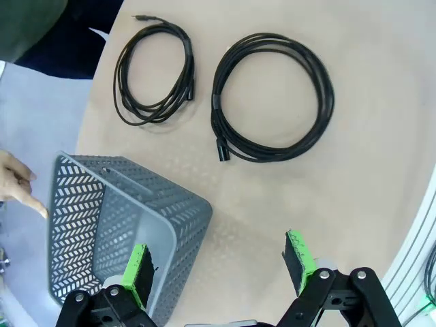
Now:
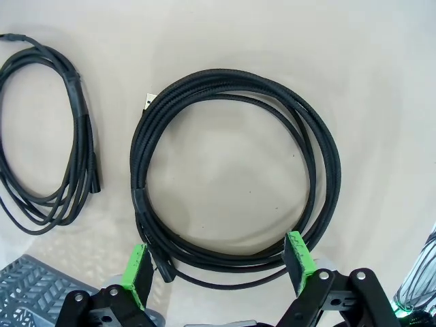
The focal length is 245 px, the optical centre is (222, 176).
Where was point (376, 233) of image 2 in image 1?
[376, 149]
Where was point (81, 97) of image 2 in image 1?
[191, 47]
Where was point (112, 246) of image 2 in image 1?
[190, 140]
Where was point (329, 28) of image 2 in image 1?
[327, 16]
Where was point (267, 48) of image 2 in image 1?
[291, 28]
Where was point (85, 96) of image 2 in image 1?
[192, 50]
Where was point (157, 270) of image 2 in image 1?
[216, 159]
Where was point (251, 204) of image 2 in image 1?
[282, 112]
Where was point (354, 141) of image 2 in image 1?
[348, 78]
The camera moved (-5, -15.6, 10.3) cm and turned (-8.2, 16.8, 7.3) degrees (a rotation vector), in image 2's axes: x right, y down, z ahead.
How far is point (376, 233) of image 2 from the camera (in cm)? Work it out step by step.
Match in image 1: (376, 149)
Lens distortion: too large to triangulate
Depth ≈ 21.2 cm
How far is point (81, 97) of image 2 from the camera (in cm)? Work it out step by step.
Match in image 1: (191, 47)
Lens distortion: too large to triangulate
Depth ≈ 16.1 cm
